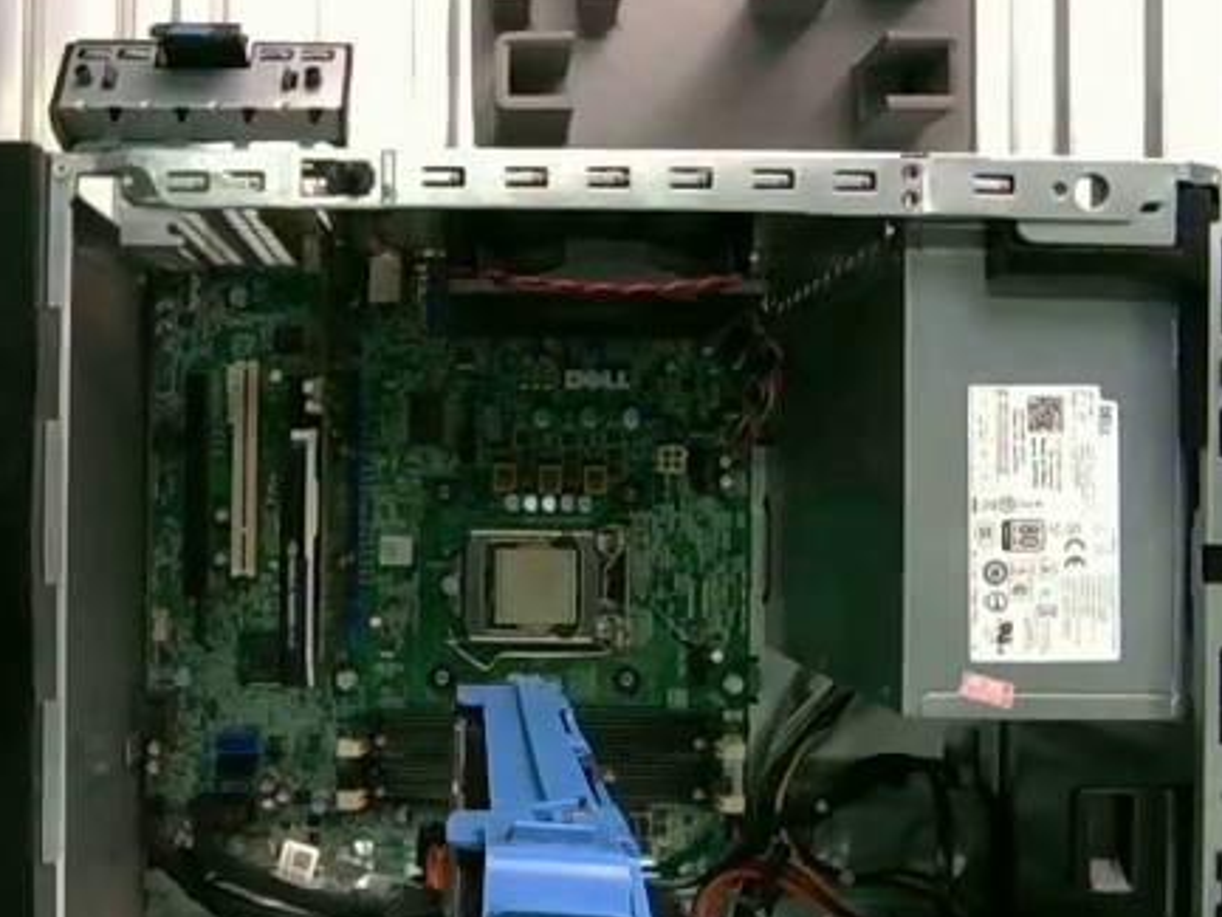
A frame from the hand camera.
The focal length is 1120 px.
1. Does the white sticker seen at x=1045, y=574 measure narrower than 3 cm?
no
2. The motherboard seen at x=404, y=509 doesn't move. Which way, right or left, does the white sticker need to travel in the image to reach it?
left
3. So to get the motherboard seen at x=404, y=509 to the white sticker, are we moving it closer to the camera or farther from the camera?
closer
